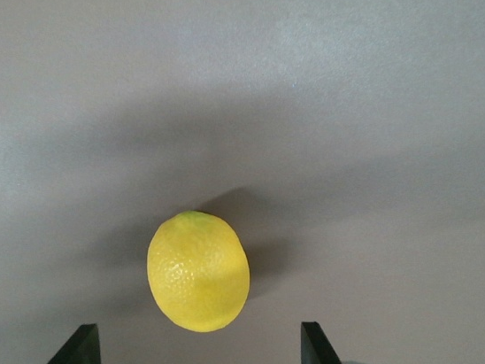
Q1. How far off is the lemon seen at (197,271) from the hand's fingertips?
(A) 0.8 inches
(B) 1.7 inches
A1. B

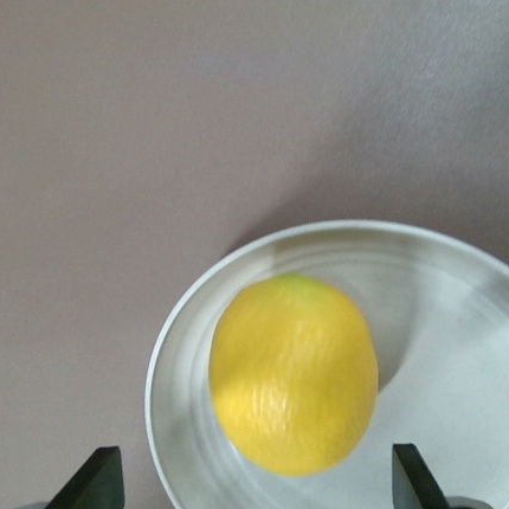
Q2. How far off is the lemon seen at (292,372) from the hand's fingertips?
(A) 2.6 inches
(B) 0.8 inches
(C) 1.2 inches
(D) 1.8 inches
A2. C

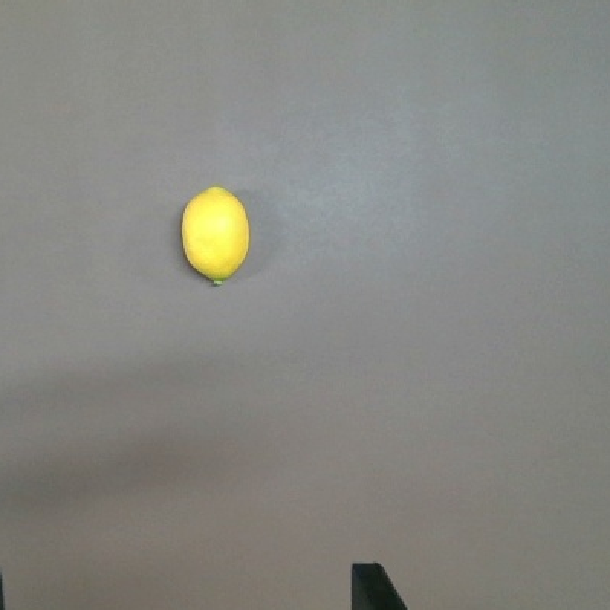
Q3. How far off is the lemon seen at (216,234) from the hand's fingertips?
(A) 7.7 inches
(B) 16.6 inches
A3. B

